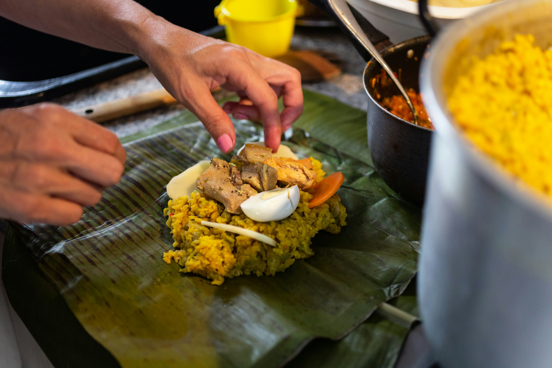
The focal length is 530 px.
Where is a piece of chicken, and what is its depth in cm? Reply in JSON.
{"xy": [292, 172], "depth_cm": 51.8}
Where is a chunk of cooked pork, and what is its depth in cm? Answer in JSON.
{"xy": [223, 186], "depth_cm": 50.7}
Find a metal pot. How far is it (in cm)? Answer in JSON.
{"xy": [396, 132], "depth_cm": 47.2}
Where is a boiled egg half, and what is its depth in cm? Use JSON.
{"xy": [271, 204], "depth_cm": 47.2}
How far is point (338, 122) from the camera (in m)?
0.69
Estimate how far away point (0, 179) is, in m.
0.39
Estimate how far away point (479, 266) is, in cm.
27.9
